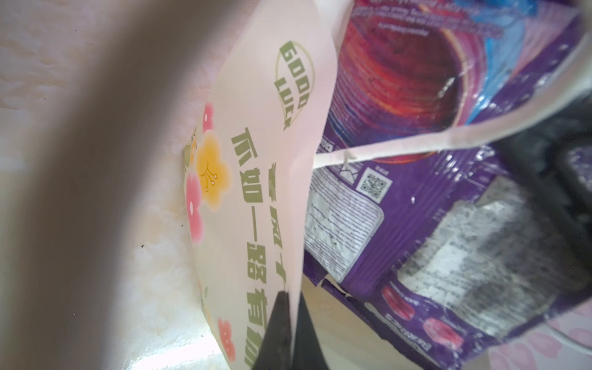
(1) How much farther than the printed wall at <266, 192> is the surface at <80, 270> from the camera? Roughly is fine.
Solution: 0.10 meters
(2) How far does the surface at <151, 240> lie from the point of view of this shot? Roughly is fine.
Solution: 0.25 meters
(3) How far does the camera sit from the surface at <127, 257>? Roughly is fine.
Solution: 0.23 meters
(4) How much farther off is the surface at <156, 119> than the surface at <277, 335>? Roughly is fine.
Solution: 0.20 meters
